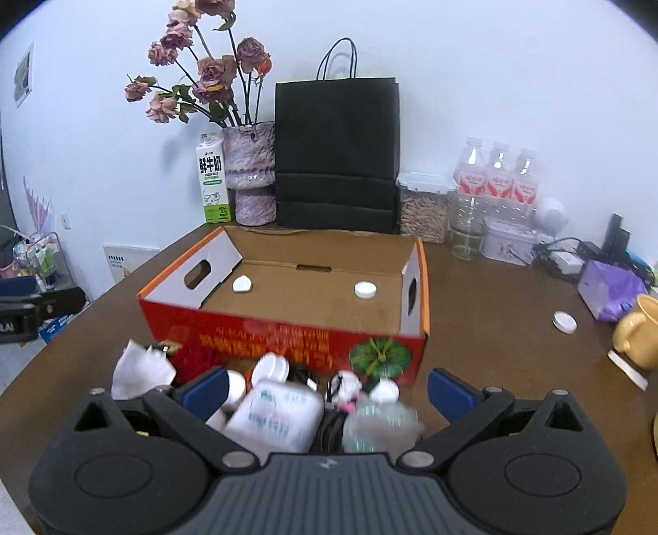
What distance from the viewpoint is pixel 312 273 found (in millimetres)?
498

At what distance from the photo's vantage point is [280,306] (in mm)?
426

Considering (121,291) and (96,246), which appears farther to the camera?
(96,246)

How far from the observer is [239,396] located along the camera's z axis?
0.275 metres

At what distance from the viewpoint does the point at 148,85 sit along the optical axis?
0.493 metres

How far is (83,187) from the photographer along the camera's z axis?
3.208ft

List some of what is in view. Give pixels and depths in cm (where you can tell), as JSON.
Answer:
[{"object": "clear plastic bottle", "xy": [378, 424]}, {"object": "red cardboard box", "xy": [288, 333], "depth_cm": 28.9}, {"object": "yellow mug", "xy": [638, 333]}, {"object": "white bottle cap", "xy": [365, 289], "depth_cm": 43.8}]

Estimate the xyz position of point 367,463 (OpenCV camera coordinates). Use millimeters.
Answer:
(8, 34, 55)

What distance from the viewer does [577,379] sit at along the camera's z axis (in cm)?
27.8

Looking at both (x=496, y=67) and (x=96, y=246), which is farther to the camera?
(x=96, y=246)

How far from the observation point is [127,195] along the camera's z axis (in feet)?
3.030

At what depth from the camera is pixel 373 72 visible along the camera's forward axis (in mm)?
529

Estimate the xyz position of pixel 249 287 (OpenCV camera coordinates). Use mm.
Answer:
(-121, -16, 449)

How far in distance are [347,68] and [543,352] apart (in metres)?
0.662

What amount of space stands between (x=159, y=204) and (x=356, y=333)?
0.943m

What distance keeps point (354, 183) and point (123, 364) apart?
0.508 meters

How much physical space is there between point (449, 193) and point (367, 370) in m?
0.409

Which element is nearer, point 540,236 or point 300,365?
point 300,365
